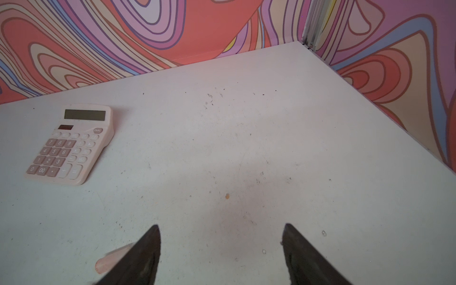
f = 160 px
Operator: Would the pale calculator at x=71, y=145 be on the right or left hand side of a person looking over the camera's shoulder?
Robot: left
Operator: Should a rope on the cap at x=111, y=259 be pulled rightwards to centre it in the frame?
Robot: yes
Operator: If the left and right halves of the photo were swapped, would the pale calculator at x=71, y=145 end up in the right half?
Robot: yes
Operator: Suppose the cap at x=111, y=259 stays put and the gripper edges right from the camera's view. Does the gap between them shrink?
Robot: no
